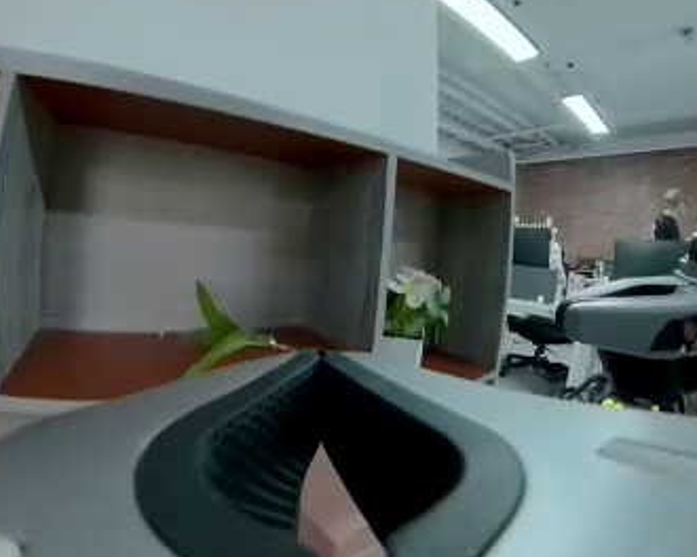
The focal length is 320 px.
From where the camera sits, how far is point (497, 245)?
0.46 meters

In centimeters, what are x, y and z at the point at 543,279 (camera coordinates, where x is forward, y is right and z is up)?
(212.9, 137.5, -5.5)

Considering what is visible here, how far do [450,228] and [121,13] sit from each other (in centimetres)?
55.0

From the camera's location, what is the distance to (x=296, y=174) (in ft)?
1.21

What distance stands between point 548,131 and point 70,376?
528.5cm

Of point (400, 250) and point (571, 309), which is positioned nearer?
point (571, 309)

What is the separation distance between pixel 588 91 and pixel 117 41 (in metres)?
4.28

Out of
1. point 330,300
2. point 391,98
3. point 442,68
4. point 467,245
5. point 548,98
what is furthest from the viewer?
point 548,98

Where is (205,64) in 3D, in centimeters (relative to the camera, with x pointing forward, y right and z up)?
(27.8, -15.8, 23.3)

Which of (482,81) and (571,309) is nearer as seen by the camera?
(571,309)

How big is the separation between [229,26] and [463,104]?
3.89 metres

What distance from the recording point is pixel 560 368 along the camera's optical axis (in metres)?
2.28

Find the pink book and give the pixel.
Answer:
(336, 522)

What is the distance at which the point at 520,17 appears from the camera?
5.841ft

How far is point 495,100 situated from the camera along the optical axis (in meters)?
3.21

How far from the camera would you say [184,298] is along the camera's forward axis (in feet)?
1.05

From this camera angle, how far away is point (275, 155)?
31.9 centimetres

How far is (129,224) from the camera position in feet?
0.90
